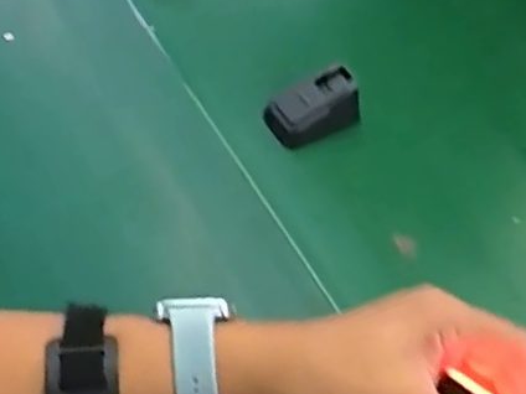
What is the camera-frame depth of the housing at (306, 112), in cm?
53.4
